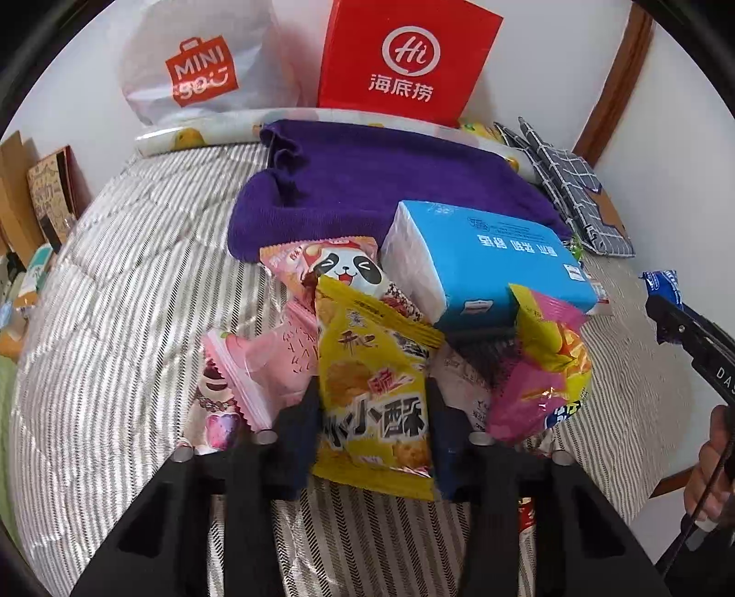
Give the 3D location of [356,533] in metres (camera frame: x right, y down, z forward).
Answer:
(-0.008, 0.107, 0.106)

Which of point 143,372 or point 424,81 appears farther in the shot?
point 424,81

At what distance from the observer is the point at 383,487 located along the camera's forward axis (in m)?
0.094

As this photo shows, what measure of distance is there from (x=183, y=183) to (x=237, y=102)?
0.136 metres

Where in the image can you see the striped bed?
[115,321]

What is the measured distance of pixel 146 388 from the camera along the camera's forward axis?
11.8 cm

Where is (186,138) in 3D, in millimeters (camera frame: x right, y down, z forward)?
(-233, -217, 244)

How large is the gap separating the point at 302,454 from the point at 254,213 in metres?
0.154

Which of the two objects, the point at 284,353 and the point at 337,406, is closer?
the point at 337,406

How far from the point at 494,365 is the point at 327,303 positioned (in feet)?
0.420

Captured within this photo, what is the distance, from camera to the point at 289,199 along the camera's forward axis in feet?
0.720

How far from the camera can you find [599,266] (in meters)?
0.330

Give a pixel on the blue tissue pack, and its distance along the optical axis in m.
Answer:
(487, 261), 0.148 m

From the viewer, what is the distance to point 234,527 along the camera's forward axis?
0.139 ft

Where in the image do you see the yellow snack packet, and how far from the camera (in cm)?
(375, 391), 9.8 cm

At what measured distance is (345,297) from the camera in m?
0.113

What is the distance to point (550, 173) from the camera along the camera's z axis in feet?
1.226

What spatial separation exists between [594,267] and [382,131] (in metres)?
0.357

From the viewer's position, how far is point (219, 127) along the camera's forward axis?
25.3 cm

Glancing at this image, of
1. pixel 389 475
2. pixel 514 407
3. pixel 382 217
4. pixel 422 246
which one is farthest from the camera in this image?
pixel 382 217
